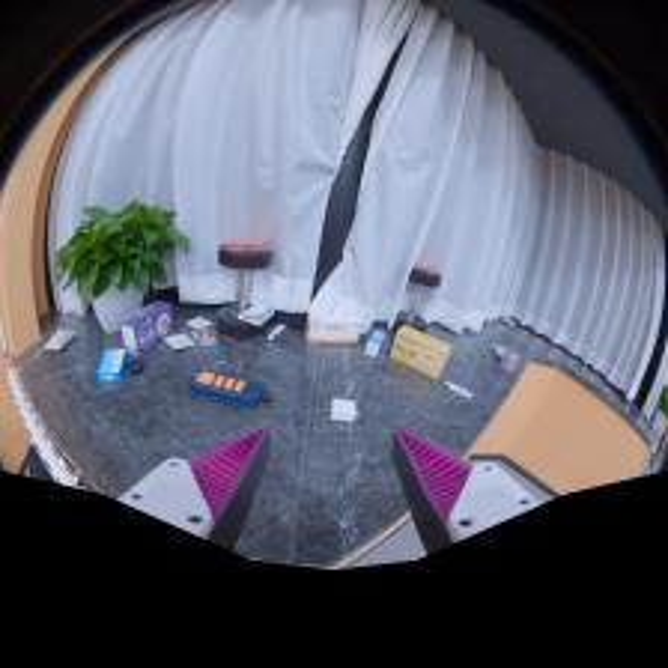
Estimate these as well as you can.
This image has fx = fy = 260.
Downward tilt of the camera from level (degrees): 26 degrees
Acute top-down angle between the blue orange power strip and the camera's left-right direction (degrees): 1 degree
